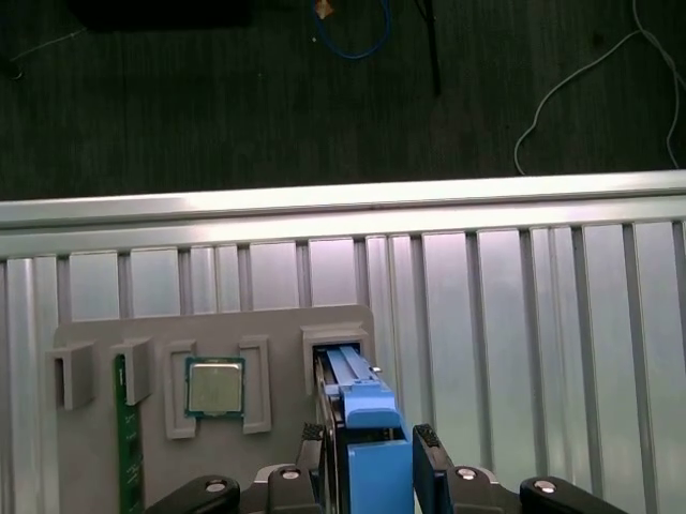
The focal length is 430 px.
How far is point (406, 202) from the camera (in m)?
0.298
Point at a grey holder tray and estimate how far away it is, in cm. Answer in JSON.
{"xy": [97, 470], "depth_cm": 26.7}
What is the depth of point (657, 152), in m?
1.223
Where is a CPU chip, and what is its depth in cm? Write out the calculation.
Position in the image: (213, 387)
Endpoints: (215, 358), (215, 417)
Span in the image = 417 - 358 = 59 px
True span ≈ 3.7 cm
Depth = focal length · true span / span in the image = 430 · 3.7 / 59 = 27.0 cm
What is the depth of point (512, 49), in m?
1.196
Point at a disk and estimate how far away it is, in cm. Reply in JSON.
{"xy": [358, 412], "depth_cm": 14.0}
